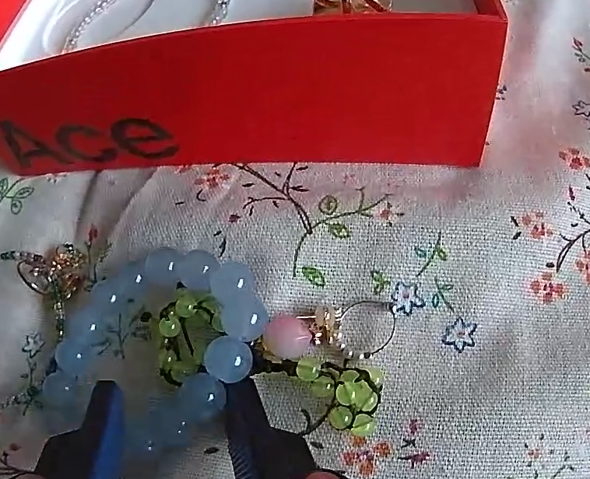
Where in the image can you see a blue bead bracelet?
(166,347)

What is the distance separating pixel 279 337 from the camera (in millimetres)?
122

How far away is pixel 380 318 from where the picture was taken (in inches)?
4.98

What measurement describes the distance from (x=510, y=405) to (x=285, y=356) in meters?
0.061

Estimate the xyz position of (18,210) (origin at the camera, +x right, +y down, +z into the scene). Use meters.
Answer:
(-0.108, -0.013, 0.167)

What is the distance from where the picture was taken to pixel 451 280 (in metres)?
0.127

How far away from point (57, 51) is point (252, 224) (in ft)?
0.342

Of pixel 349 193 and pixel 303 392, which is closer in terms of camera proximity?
pixel 303 392

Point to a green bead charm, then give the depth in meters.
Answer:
[338,387], 0.114 meters

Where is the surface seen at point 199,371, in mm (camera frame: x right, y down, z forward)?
(-24, 34, 118)

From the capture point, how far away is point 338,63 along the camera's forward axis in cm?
11.3

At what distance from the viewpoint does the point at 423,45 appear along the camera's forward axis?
0.105 metres

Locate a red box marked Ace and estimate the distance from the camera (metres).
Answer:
(252,107), 0.131 metres

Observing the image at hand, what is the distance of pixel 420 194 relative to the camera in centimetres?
13.9

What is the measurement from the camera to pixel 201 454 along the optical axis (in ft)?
0.364

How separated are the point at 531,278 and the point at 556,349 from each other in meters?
0.021

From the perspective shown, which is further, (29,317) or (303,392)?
(29,317)

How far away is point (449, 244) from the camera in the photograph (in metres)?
0.130

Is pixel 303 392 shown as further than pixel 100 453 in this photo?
Yes

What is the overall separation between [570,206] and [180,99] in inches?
4.79
